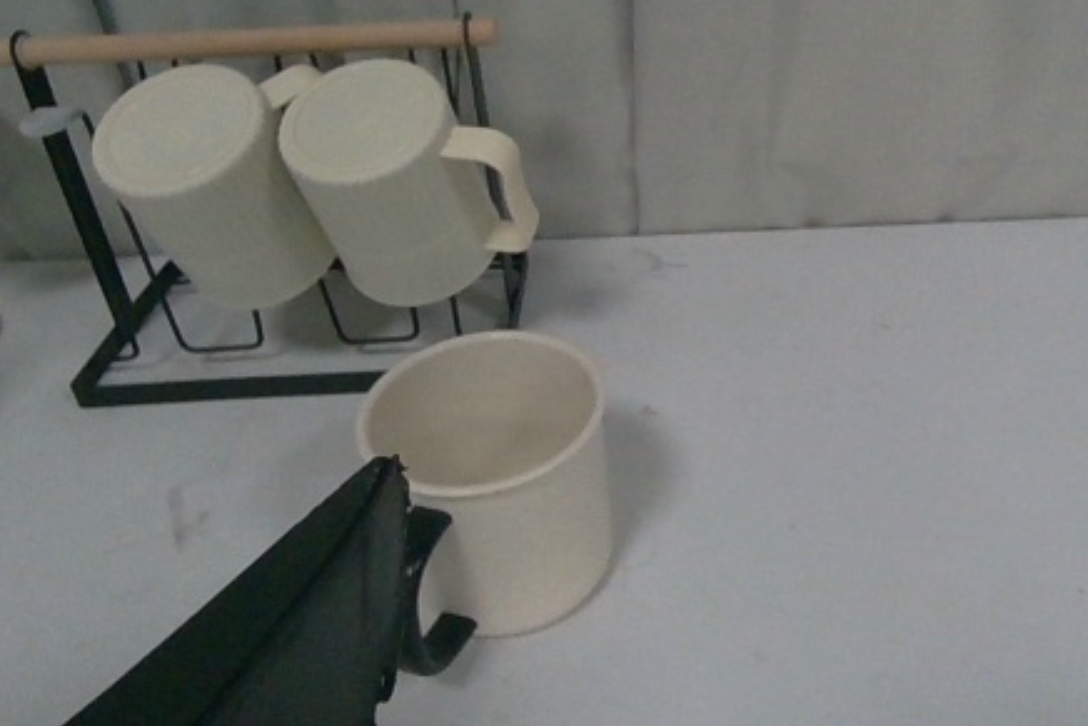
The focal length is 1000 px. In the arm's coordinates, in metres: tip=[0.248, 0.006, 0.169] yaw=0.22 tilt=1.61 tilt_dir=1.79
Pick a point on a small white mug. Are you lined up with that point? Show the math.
Small white mug: at (378, 153)
Where the gripper would land if lowered vertically: below the picture
Gap right in the picture ≈ -0.146 m
Gap up in the picture ≈ 0.311 m
Picture right, in the arm's axes = (cos(yaw), sin(yaw)) = (cos(0.22), sin(0.22)) = (0.976, 0.218)
Picture up, in the arm's axes = (-sin(yaw), cos(yaw)) = (-0.218, 0.976)
Move = gap right × picture right + gap up × picture up = -0.146 × (0.976, 0.218) + 0.311 × (-0.218, 0.976) = (-0.210, 0.272) m
New position = tip + move = (0.248, 0.006) + (-0.210, 0.272) = (0.038, 0.278) m
Distance to move = √((-0.210)² + 0.272²) = 0.344 m
Lined up (within 0.02 m)? 0.344 ≥ 0.02, so no
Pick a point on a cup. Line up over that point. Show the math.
Cup: at (487, 415)
Where the gripper would land if lowered vertically: below the picture
Gap right in the picture ≈ -0.105 m
Gap up in the picture ≈ 0.272 m
Picture right, in the arm's axes = (cos(yaw), sin(yaw)) = (cos(0.22), sin(0.22)) = (0.976, 0.218)
Picture up, in the arm's axes = (-sin(yaw), cos(yaw)) = (-0.218, 0.976)
Move = gap right × picture right + gap up × picture up = -0.105 × (0.976, 0.218) + 0.272 × (-0.218, 0.976) = (-0.162, 0.243) m
New position = tip + move = (0.248, 0.006) + (-0.162, 0.243) = (0.086, 0.249) m
Distance to move = √((-0.162)² + 0.243²) = 0.292 m
Lined up already (within 0.02 m)? 0.292 ≥ 0.02, so no
